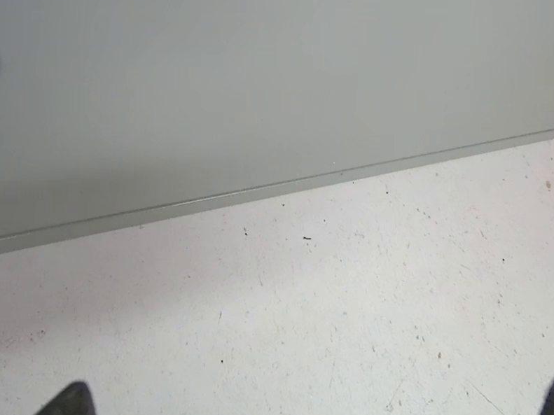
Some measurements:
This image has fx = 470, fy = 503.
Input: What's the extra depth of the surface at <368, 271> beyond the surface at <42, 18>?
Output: Approx. 21.3 cm.
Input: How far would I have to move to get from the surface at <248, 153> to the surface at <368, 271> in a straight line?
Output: Approx. 14.0 cm.
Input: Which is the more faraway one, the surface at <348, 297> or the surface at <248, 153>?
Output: The surface at <348, 297>.
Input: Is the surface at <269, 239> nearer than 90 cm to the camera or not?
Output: Yes.
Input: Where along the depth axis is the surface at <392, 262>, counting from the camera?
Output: Approx. 37.4 cm.
